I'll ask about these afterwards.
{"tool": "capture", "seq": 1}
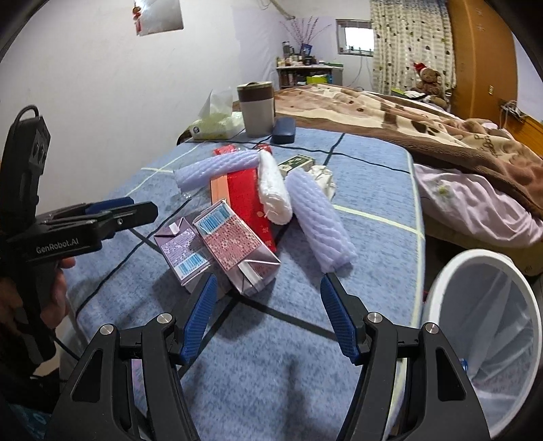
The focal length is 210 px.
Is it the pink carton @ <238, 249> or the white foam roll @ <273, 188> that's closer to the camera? pink carton
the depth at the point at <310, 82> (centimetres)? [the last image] 196.4
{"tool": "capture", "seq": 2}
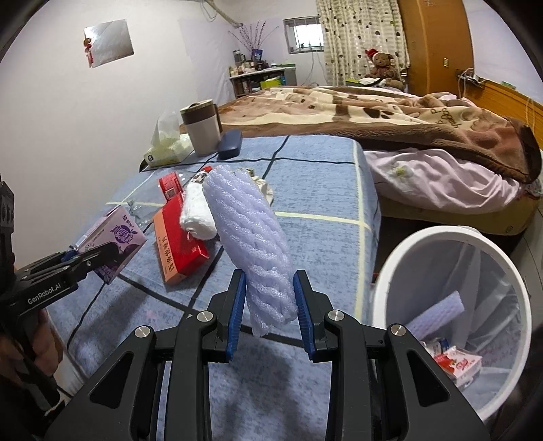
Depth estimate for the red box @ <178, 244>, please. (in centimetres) 22.3
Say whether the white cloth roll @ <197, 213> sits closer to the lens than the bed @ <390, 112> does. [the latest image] Yes.
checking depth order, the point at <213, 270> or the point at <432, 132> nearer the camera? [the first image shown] point at <213, 270>
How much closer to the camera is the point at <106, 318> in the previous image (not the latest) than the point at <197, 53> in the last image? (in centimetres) 133.9
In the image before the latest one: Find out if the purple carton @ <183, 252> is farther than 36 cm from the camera No.
